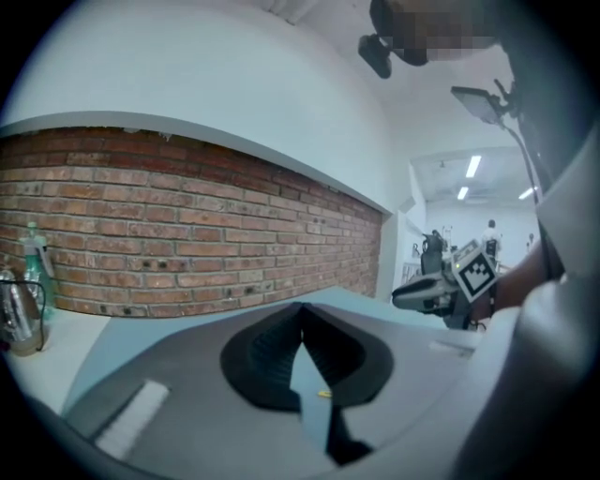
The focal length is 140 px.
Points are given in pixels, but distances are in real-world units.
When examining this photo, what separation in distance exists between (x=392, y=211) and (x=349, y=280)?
3.016ft

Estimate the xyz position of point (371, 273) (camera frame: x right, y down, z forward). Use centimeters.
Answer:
(75.4, 40.6, 138.3)

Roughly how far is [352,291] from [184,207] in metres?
1.24

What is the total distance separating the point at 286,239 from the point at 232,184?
34.4cm

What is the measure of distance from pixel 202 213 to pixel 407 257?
146.20 inches

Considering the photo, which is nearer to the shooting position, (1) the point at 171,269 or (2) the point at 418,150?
(1) the point at 171,269

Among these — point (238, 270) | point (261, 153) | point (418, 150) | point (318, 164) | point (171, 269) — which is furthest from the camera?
point (418, 150)

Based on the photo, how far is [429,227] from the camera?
13.646ft

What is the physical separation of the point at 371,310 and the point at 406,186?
1440 millimetres

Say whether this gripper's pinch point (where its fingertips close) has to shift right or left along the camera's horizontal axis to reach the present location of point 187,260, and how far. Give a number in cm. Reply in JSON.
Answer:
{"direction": "left", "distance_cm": 40.3}

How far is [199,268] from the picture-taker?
446 mm

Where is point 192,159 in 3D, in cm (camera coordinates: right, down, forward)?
(-39.0, -27.3, 41.0)

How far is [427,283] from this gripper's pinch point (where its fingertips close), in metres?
0.26

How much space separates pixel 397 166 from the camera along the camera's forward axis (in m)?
1.41

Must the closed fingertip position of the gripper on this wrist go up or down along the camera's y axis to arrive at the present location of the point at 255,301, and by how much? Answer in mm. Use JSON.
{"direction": "down", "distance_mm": 243}

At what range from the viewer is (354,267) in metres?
1.13

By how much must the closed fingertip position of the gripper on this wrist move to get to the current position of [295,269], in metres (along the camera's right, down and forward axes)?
(-0.030, 0.127, 0.617)

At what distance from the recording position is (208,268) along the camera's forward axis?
46.7 centimetres

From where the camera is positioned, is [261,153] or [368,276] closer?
[261,153]

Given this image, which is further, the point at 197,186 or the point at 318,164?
the point at 318,164

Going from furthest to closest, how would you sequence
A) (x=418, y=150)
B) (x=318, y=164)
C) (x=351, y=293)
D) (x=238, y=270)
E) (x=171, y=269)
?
(x=418, y=150) → (x=351, y=293) → (x=318, y=164) → (x=238, y=270) → (x=171, y=269)

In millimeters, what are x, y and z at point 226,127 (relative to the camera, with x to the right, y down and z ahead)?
(-234, -341, 361)

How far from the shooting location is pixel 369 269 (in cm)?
133.9

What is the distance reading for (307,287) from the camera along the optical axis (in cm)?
78.6

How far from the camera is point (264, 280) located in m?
0.61

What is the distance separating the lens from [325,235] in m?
0.87

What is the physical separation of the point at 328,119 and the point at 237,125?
55.1 cm
